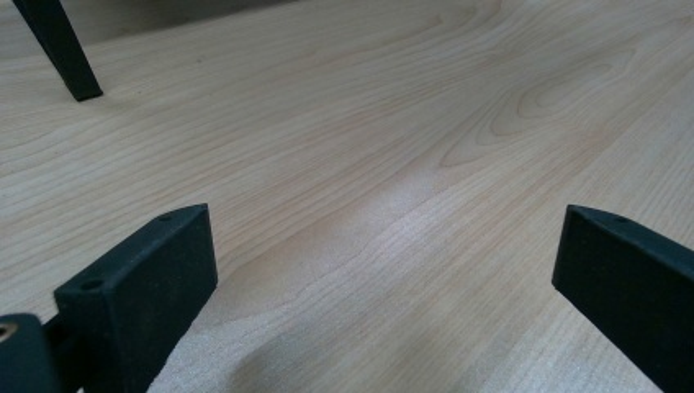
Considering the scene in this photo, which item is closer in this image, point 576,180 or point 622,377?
point 622,377

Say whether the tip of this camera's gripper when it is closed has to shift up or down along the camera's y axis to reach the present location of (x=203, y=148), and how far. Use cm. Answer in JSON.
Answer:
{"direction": "up", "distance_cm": 3.3}

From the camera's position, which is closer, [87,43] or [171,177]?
[171,177]

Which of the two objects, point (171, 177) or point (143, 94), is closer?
point (171, 177)

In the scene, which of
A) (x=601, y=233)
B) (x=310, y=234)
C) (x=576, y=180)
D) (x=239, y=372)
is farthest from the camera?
(x=576, y=180)

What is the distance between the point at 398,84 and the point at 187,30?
16.9 cm

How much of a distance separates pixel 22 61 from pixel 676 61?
527 mm

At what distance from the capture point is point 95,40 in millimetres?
250

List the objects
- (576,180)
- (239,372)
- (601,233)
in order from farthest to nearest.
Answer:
(576,180) → (239,372) → (601,233)

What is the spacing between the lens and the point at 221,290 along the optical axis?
0.452 feet

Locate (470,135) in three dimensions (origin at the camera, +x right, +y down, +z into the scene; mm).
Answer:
(77, -39, 221)

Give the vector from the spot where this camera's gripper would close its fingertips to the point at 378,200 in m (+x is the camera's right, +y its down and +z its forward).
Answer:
(0.006, -0.006, 0.064)

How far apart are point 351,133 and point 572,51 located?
0.252m

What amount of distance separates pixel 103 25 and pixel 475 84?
0.282m

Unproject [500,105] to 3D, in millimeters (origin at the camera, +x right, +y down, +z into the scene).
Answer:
(107, -64, 248)

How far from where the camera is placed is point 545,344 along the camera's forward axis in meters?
0.137

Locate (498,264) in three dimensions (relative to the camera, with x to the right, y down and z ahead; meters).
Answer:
(0.068, 0.030, 0.159)

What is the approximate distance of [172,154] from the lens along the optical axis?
0.600ft

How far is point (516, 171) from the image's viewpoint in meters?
0.203

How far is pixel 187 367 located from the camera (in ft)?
0.389

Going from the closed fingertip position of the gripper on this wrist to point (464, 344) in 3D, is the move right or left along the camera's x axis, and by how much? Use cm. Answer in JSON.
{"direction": "right", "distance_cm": 3.4}

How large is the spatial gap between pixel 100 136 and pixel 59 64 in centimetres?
4.3

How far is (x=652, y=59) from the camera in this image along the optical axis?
329 millimetres

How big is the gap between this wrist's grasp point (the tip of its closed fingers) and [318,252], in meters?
0.049

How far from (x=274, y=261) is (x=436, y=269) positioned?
70mm

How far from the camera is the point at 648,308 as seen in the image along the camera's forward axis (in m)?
0.067

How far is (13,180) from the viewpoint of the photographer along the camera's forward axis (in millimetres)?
160
